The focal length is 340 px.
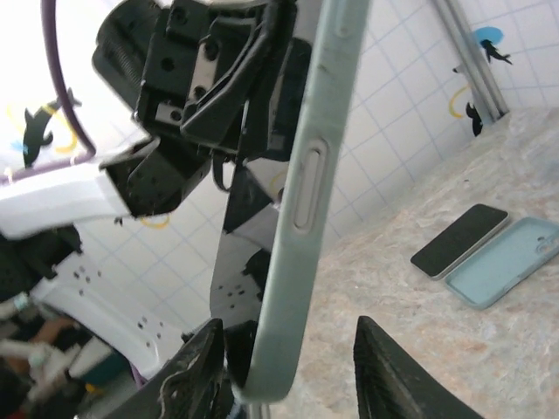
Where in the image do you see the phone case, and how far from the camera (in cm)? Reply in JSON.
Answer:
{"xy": [301, 218], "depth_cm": 7.3}

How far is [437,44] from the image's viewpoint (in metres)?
0.73

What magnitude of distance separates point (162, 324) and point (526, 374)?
436mm

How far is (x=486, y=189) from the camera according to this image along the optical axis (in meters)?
0.57

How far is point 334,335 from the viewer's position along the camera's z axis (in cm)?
53.1

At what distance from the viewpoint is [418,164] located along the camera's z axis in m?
0.81

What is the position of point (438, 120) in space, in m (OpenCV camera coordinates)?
(0.359, -0.205, 0.782)

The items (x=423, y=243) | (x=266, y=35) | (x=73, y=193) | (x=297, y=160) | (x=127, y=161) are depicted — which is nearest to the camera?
(x=297, y=160)

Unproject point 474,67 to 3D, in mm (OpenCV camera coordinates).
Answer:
(416, -309, 734)

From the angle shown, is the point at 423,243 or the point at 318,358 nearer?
the point at 318,358

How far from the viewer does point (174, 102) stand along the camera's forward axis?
18.4cm

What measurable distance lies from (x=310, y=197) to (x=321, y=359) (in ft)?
1.62

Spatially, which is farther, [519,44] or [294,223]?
[519,44]

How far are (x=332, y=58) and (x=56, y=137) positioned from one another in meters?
0.77

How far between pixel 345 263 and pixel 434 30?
530 mm

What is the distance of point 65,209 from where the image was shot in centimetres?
32.4

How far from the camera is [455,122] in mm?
789

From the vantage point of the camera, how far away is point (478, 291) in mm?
429
